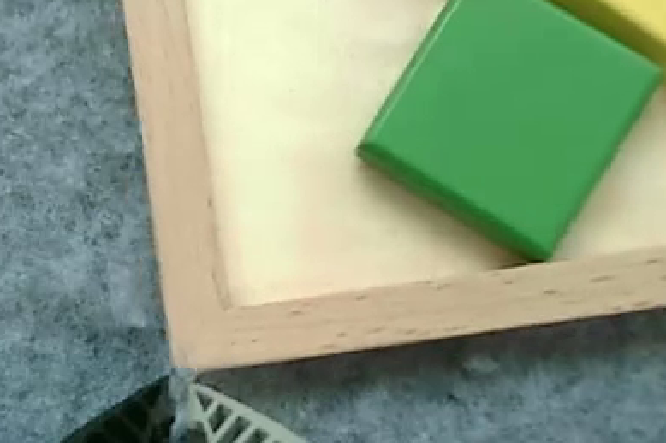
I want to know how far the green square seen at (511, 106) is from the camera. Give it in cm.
11.9 cm
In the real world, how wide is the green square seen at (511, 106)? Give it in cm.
3.4 cm
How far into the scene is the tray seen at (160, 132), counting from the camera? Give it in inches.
5.1 in
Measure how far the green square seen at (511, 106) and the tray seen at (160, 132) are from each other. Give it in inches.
2.2 in
